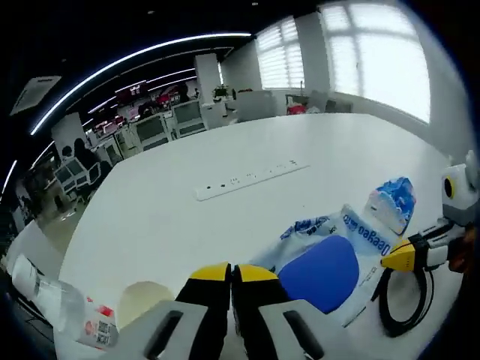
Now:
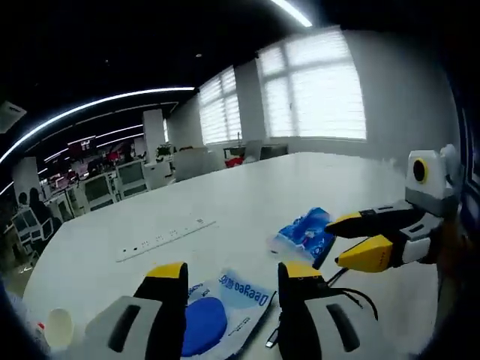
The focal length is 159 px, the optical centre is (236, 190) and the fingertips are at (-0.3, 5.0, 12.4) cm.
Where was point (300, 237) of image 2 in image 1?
[397, 201]
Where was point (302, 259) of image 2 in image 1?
[396, 222]
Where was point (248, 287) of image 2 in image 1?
[374, 234]
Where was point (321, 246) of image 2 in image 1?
[409, 214]
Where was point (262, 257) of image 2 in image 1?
[362, 210]
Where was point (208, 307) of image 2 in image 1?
[338, 247]
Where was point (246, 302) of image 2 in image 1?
[371, 249]
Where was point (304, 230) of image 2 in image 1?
[399, 195]
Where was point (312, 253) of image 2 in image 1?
[404, 218]
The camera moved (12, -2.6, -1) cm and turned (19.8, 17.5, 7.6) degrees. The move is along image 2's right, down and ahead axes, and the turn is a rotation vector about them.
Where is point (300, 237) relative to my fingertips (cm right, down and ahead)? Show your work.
Same point in image 1: (397, 201)
Lens distortion: too large to triangulate
Estimated depth ≈ 24.9 cm
Right of the camera ≈ 11.1 cm
Down from the camera ≈ 8.1 cm
From the fingertips = (right, down, depth) - fingertips = (11.1, 8.1, 24.9) - (-0.3, 5.0, 12.4) = (11.4, 3.1, 12.5) cm
Would the fingertips close on that exact spot? no
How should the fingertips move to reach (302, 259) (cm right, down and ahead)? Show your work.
Same point in image 1: (396, 222)
Lens distortion: too large to triangulate
Estimated depth ≈ 22.7 cm
Right of the camera ≈ 10.9 cm
Down from the camera ≈ 11.3 cm
From the fingertips = (right, down, depth) - fingertips = (10.9, 11.3, 22.7) - (-0.3, 5.0, 12.4) = (11.2, 6.3, 10.3) cm
Would the fingertips close on that exact spot? no
